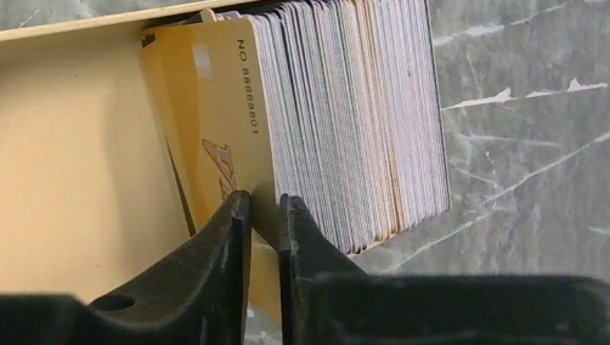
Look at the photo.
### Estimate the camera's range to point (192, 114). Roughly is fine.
Roughly 7in

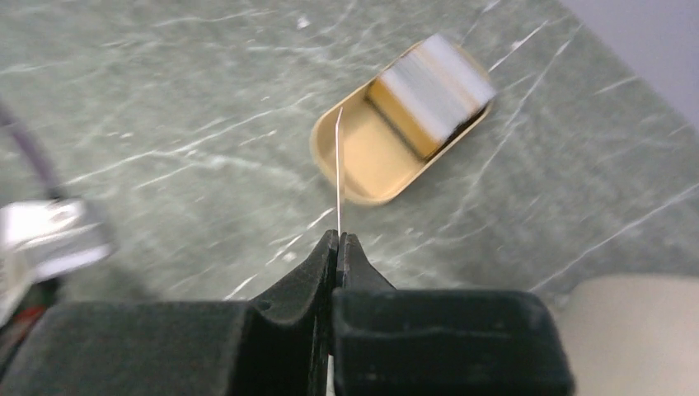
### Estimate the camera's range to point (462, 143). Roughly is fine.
Roughly 15in

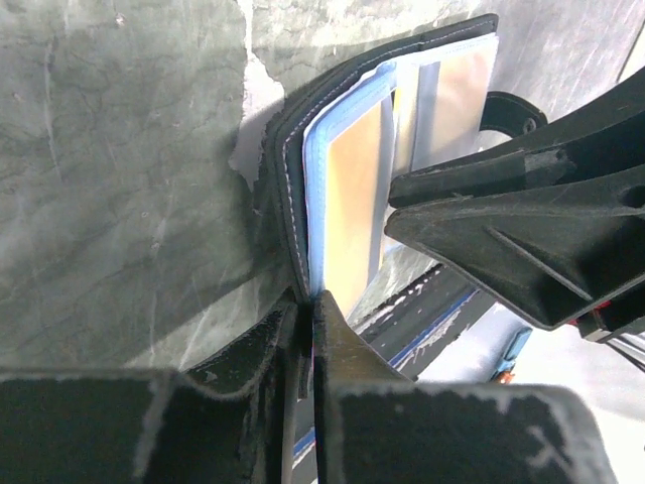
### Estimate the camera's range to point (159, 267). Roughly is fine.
Roughly 5in

